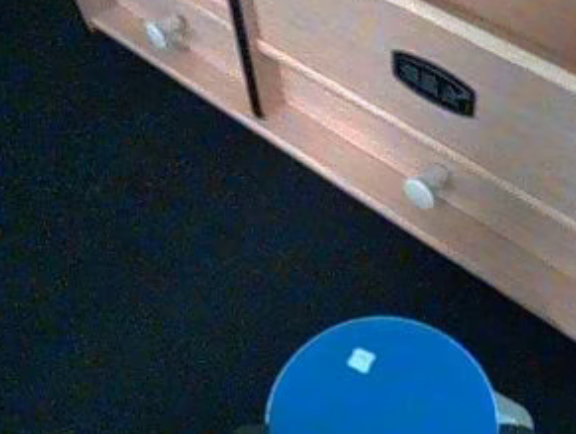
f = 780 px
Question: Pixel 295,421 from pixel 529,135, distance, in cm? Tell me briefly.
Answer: Just about 10.5 centimeters.

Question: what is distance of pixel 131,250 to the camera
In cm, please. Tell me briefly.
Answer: Approximately 28.8 centimeters.

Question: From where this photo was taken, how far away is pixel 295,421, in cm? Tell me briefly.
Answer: Close to 15.3 centimeters.

